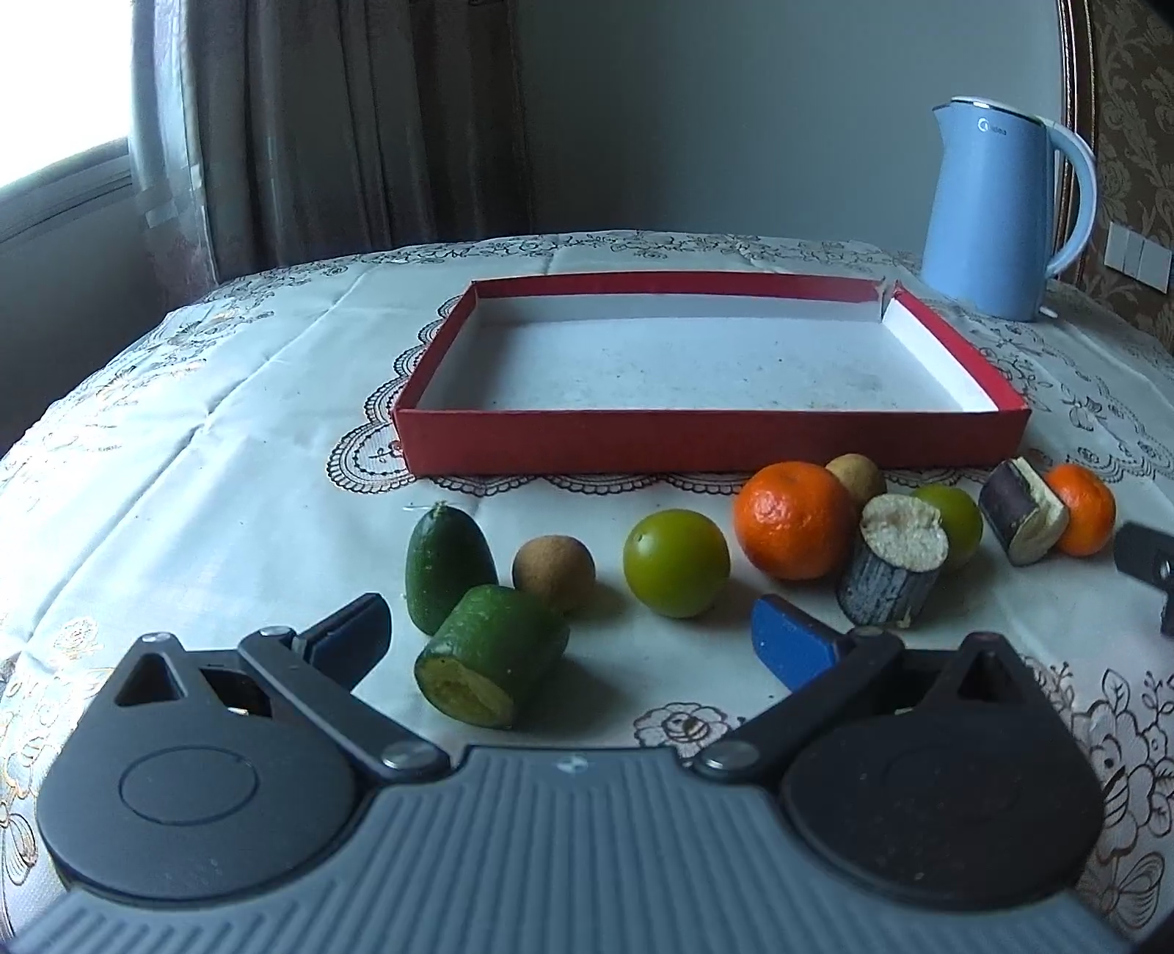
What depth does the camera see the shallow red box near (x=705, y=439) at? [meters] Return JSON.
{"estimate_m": 0.217}

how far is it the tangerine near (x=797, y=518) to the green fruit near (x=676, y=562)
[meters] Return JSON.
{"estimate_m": 0.043}

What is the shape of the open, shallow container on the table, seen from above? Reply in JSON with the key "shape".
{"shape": "rectangle"}

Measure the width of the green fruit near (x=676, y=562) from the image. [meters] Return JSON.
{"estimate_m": 0.033}

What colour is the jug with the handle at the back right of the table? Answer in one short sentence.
The jug is light blue.

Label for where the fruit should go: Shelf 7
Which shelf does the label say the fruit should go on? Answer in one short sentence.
The fruit should go on shelf 7.

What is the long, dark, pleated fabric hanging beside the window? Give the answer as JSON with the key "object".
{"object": "curtain"}

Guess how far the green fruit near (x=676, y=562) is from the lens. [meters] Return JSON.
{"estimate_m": 0.158}

